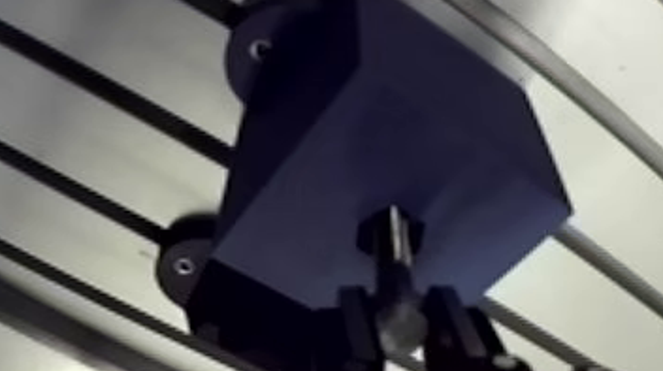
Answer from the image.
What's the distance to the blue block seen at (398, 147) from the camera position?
Maybe 18.4 cm.
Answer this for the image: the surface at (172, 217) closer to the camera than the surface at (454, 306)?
No
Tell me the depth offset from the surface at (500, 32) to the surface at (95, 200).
4.2 cm behind.
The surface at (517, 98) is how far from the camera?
Close to 23.4 cm.
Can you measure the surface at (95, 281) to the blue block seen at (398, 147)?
I'd say 18.1 cm.
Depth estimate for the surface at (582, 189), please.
It's roughly 27.5 cm from the lens.
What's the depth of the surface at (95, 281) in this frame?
Around 30.8 cm.
